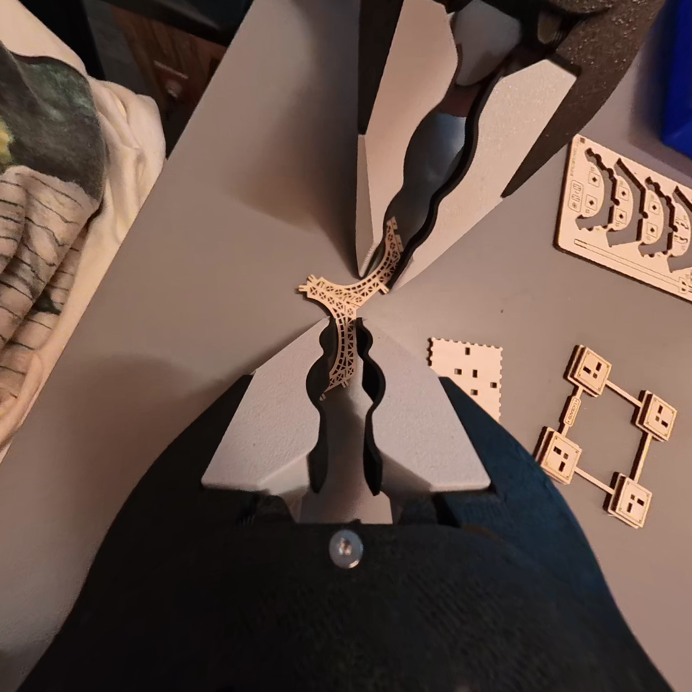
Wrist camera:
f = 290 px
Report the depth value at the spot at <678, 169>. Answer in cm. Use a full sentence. From the lens, the spot at <678, 169> is about 22.9 cm away.
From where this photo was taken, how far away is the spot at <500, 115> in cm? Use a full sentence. The distance between the camera and the spot at <500, 115> comes out to 10.9 cm.
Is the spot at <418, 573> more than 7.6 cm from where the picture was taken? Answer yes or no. No
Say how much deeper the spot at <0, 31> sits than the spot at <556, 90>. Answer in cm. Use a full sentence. Depth-wise, the spot at <0, 31> exceeds the spot at <556, 90> by 6.0 cm.
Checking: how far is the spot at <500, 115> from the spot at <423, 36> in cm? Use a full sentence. The spot at <423, 36> lies at a distance from the spot at <500, 115> of about 3.8 cm.
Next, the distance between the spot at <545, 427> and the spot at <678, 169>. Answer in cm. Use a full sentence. From the spot at <545, 427> to the spot at <678, 169> it is 24.1 cm.
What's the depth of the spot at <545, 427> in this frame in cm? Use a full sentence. The z-distance from the camera to the spot at <545, 427> is 17.7 cm.
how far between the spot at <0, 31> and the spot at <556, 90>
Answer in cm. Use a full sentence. In the real scene, the spot at <0, 31> and the spot at <556, 90> are separated by 28.9 cm, point to point.
